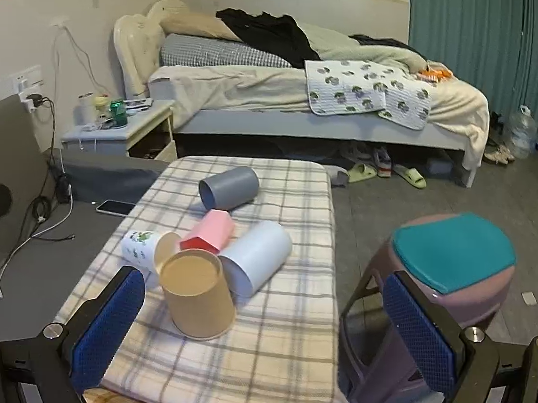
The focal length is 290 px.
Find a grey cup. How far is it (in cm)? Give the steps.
Location: (230, 188)
Edges: (201, 200), (259, 179)
Apparent span = sqrt((259 - 201)**2 + (200 - 179)**2) = 62 px
True span ~ 11.9 cm
Distance = focal length * true span / apparent span = 290 * 11.9 / 62 = 55.7 cm
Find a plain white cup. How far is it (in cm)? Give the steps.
Location: (256, 257)
Edges: (237, 239), (269, 278)
Apparent span = sqrt((269 - 237)**2 + (278 - 239)**2) = 50 px
True span ~ 6.9 cm
Distance = focal length * true span / apparent span = 290 * 6.9 / 50 = 40.0 cm
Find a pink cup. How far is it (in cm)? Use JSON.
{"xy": [209, 233], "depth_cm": 40.8}
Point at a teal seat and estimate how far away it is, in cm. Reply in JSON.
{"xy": [444, 271], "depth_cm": 44.7}
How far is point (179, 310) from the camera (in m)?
0.295
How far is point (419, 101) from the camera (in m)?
1.297
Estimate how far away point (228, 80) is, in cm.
143.5
